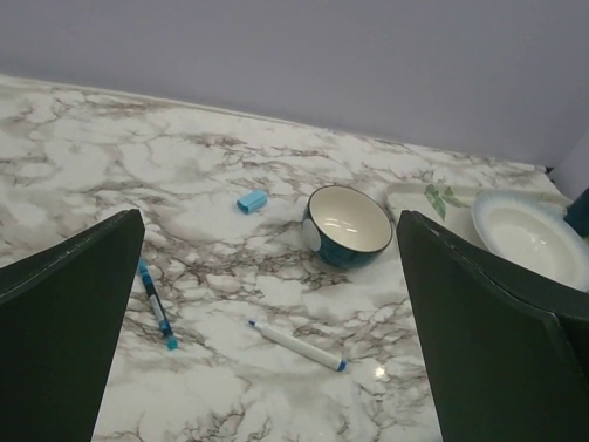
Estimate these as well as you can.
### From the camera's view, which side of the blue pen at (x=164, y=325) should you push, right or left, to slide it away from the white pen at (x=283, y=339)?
right

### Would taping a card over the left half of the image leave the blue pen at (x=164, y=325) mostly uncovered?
no

